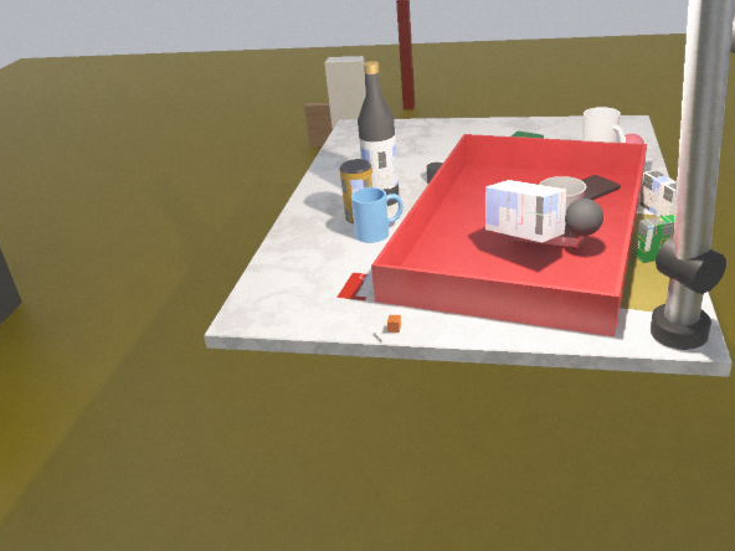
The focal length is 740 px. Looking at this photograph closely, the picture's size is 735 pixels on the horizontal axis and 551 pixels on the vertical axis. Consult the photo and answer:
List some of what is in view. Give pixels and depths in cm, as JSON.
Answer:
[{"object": "card", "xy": [356, 287], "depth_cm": 133.7}, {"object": "box", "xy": [525, 210], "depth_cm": 127.9}, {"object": "mug", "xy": [373, 214], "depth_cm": 143.8}, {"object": "ball", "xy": [584, 217], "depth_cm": 129.0}]

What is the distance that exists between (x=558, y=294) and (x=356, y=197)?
49.2 centimetres

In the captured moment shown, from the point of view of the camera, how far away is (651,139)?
1.783 m

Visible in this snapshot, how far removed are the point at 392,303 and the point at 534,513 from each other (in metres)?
0.892

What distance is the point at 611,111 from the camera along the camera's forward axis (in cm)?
168.5

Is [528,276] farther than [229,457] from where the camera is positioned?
No

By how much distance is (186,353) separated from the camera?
8.451ft

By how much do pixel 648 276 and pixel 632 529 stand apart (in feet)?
2.695

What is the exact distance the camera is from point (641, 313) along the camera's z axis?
119.9 centimetres

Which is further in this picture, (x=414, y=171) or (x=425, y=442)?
(x=425, y=442)

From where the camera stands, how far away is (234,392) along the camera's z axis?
237.2cm

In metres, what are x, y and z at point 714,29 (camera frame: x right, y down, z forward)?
(0.403, -0.286, 0.862)

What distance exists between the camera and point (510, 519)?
186.2 cm

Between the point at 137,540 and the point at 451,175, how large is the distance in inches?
48.12

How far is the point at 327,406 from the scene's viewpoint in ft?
7.477

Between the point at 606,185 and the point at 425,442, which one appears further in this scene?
the point at 425,442

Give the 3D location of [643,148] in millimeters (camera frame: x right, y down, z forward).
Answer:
(581, -268, 1562)

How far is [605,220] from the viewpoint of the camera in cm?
146.2
